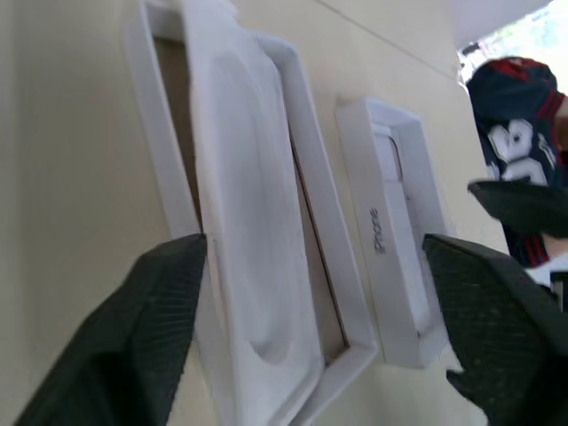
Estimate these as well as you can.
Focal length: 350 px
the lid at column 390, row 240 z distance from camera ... 10 inches
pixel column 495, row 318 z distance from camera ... 3 inches
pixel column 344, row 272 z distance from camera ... 8 inches
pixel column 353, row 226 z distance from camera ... 10 inches
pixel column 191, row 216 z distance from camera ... 5 inches
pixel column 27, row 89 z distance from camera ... 5 inches
